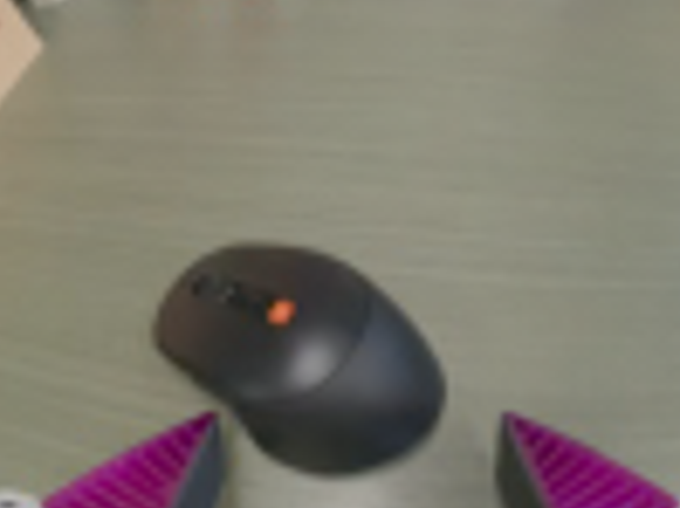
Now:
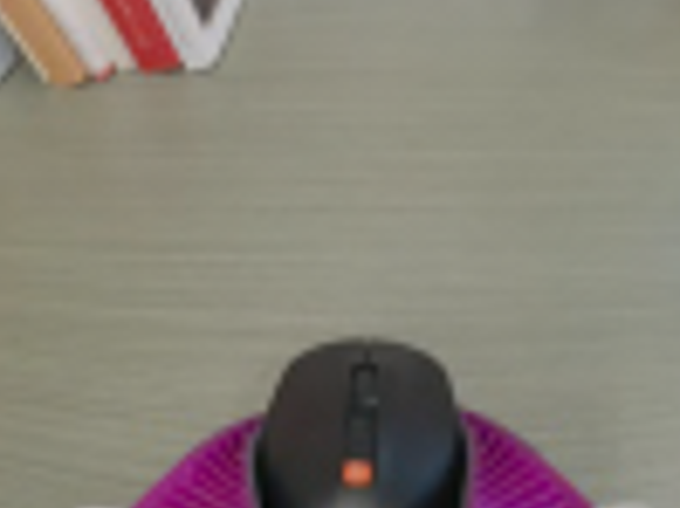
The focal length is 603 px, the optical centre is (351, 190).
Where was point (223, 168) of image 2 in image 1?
[304, 49]
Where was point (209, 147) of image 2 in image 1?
[293, 36]
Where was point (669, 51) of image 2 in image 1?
[674, 6]
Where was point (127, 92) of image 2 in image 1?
[220, 2]
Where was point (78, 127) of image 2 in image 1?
[181, 19]
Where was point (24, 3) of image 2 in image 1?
out of view
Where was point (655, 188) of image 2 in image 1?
[652, 93]
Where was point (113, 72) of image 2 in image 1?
out of view
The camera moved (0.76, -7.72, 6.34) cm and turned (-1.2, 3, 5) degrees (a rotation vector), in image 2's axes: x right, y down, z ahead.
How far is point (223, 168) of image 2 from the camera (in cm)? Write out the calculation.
In image 1: (304, 49)
Lens distortion: small
Without the rotation = (304, 49) rotated by (1.2, -3, -5) degrees = (259, 41)
Disparity in y = 41 - 168 = -127 px
Pixels from centre = 41 - 190 = -149 px
Depth = (focal length × move down - pixels from centre × move ahead) / disparity = (603 × (-7.72) - (-149) × 6.34) / (-127) = (-4655.16 - (-944.66)) / (-127) = -3710.5 / (-127) = 29.2 cm
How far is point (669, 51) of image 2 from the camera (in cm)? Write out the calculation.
In image 1: (674, 6)
Lens distortion: too large to triangulate
Depth by eye ≈ 33.0 cm
